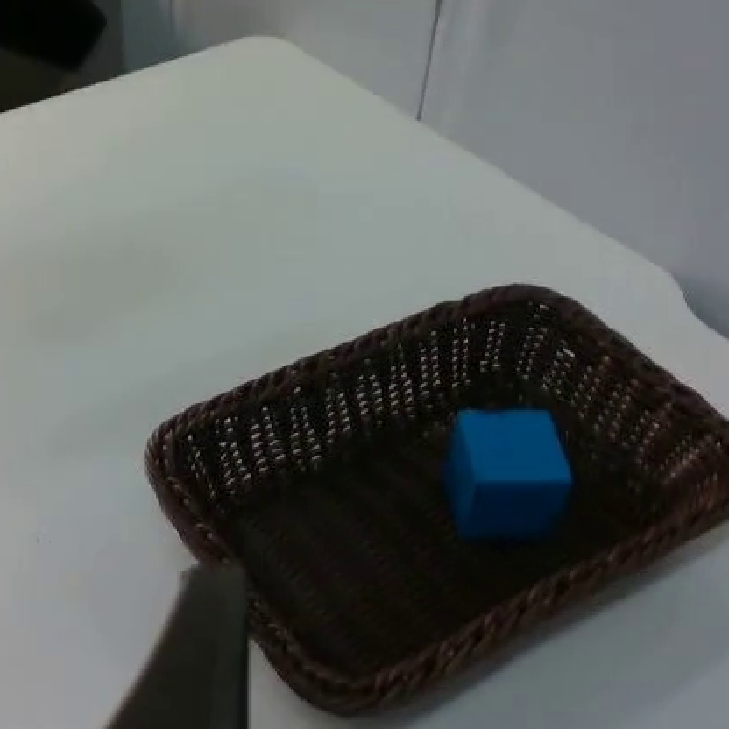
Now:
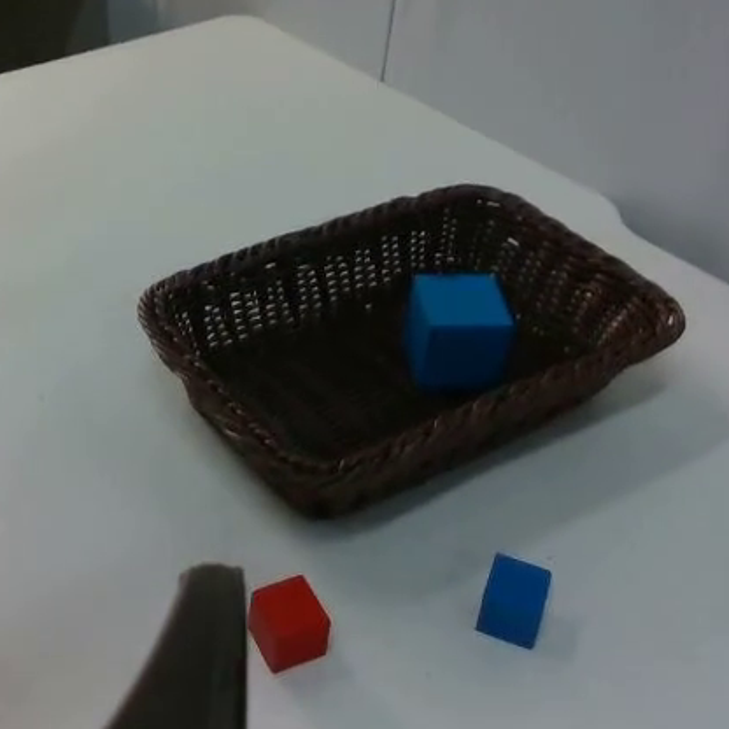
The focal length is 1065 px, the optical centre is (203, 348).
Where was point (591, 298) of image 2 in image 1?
[658, 430]
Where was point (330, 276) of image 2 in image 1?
[361, 396]
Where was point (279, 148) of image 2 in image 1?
[306, 207]
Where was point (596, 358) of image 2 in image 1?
[668, 528]
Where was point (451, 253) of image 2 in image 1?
[497, 359]
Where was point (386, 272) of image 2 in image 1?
[424, 385]
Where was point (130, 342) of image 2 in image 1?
[138, 466]
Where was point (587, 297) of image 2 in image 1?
[654, 427]
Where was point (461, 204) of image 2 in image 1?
[510, 309]
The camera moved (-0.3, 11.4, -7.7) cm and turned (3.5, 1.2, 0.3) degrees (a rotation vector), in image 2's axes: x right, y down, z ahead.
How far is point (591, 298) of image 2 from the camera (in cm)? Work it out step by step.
In image 1: (658, 430)
Lens distortion: small
With the camera's turn undone = (658, 430) rotated by (-3.5, -1.2, -0.3) degrees = (635, 493)
Parallax in y = 493 - 298 = 195 px
Pixels from centre = 493 - 348 = 145 px
Depth = (focal length * move down - pixels from centre * move ahead) / parallax = (1065 * 11.4 - 145 * (-7.7)) / 195 = (12141 - (-1116.5)) / 195 = 13257.5 / 195 = 68.0 cm
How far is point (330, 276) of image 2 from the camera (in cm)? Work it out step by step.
In image 1: (361, 396)
Lens distortion: small
With the camera's turn undone = (361, 396) rotated by (-3.5, -1.2, -0.3) degrees = (339, 460)
Parallax in y = 460 - 276 = 184 px
Pixels from centre = 460 - 348 = 112 px
Depth = (focal length * move down - pixels from centre * move ahead) / parallax = (1065 * 11.4 - 112 * (-7.7)) / 184 = (12141 - (-862.4)) / 184 = 13003.4 / 184 = 70.7 cm
